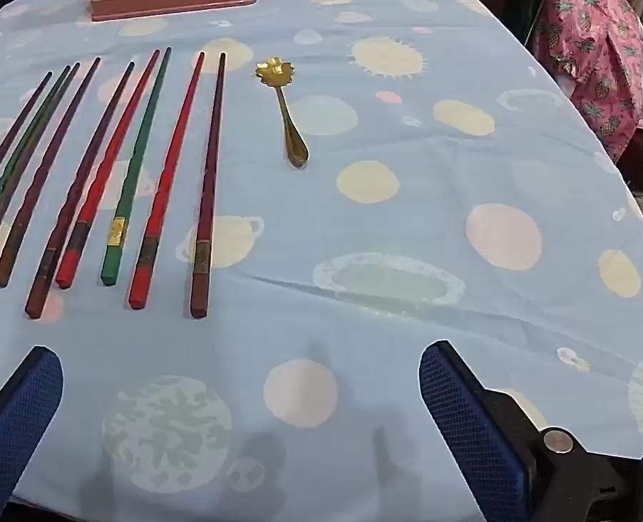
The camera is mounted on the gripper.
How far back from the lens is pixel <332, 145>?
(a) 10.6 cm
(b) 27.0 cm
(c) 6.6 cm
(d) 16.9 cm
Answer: (b)
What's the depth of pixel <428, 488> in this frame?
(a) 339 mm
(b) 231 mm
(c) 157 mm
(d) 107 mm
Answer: (c)
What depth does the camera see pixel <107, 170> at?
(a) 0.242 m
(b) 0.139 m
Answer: (a)
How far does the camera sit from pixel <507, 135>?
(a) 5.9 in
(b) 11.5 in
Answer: (b)
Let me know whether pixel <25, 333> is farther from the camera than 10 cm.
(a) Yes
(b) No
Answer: (a)
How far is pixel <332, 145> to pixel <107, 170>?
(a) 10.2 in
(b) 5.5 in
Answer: (b)
